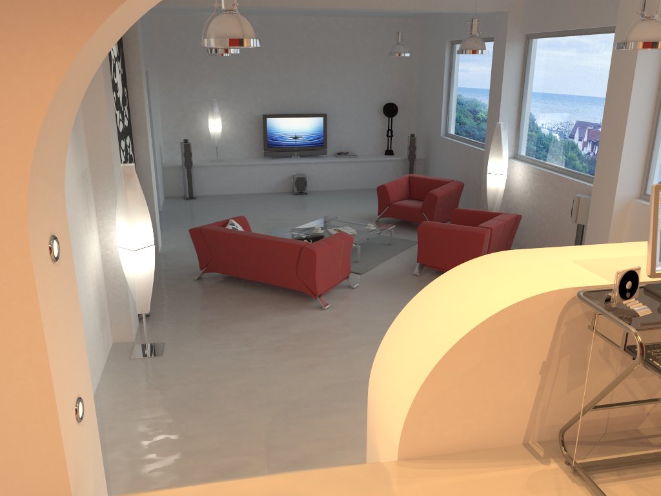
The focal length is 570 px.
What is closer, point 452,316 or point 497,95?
point 452,316

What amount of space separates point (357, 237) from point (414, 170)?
183 inches

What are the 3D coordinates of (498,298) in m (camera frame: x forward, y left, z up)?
(2.39, -0.70, -0.21)

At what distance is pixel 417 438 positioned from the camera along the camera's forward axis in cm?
243

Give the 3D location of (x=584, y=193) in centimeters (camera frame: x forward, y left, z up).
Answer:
(702, -312, 67)

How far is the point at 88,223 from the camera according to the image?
192 inches

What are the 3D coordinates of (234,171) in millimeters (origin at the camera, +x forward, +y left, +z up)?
(11780, 1973, 1574)

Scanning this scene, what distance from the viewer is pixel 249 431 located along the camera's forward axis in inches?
168

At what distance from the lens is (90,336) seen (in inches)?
186

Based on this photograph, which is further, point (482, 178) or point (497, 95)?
point (482, 178)

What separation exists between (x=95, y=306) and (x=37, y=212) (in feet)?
10.6

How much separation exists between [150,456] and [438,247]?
4.37 meters

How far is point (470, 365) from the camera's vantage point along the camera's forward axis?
237 cm

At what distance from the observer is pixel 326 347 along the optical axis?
5507 millimetres

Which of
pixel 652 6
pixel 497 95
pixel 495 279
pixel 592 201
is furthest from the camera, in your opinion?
pixel 497 95

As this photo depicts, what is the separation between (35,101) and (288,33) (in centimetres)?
1072

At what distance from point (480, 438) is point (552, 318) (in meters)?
0.61

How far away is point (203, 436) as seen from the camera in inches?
165

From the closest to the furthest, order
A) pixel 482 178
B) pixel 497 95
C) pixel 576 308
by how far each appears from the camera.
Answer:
pixel 576 308 < pixel 497 95 < pixel 482 178

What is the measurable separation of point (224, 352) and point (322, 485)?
3.27m

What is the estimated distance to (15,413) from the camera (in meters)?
2.05

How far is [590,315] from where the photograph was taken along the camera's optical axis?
240cm

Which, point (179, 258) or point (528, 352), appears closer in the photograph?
point (528, 352)
